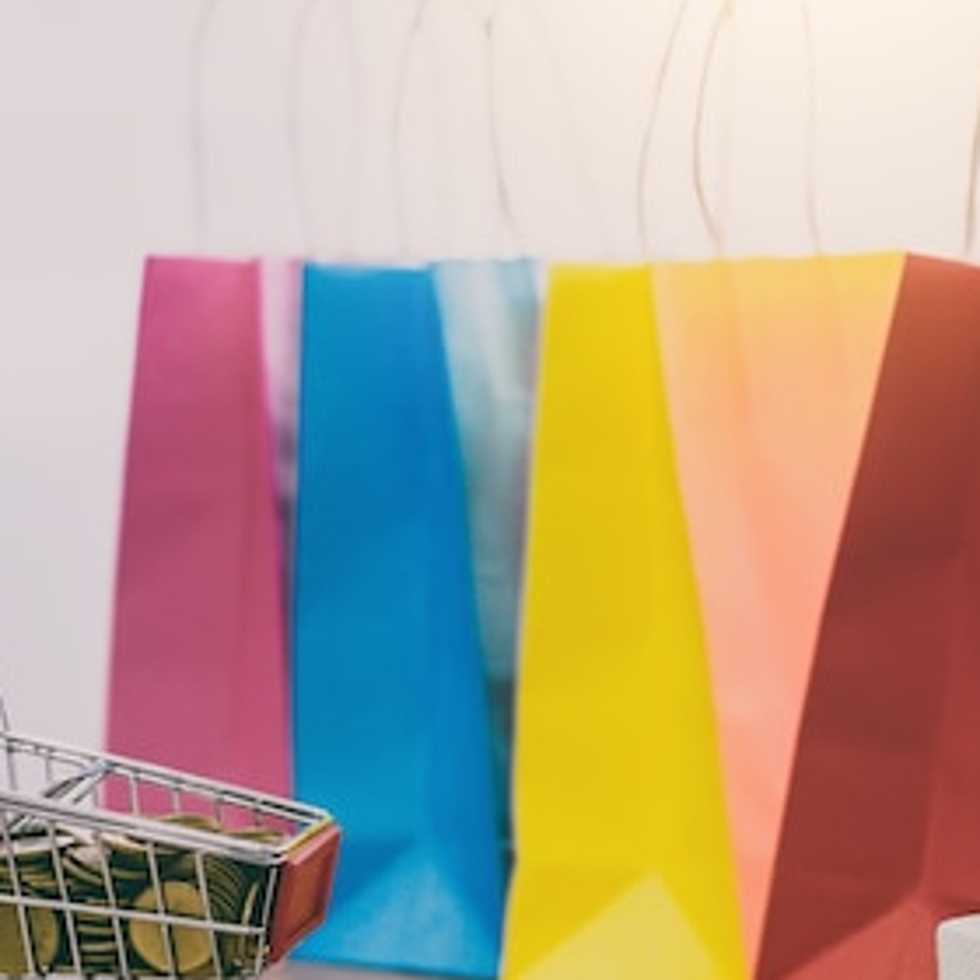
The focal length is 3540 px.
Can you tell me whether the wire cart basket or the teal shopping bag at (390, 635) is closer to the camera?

The wire cart basket

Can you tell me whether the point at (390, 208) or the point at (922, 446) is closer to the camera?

The point at (922, 446)

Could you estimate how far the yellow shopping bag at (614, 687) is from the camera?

80.1 cm

